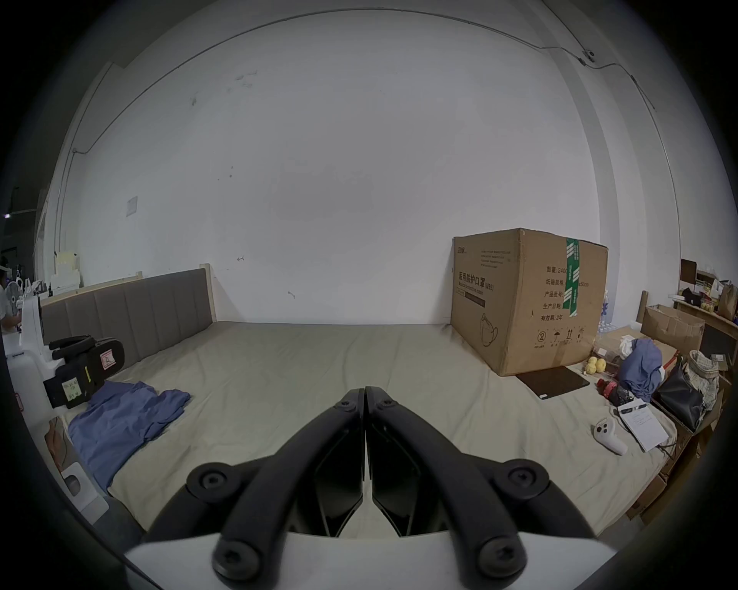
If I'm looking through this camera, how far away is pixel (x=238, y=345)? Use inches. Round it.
Looks like 35 in.
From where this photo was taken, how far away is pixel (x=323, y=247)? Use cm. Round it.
116 cm or so.
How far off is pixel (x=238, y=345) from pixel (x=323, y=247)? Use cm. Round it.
About 67 cm apart.
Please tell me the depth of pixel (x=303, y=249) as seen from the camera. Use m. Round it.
Maybe 1.16 m.
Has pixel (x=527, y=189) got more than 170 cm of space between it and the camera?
No.
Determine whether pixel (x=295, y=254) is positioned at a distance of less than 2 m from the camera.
Yes.
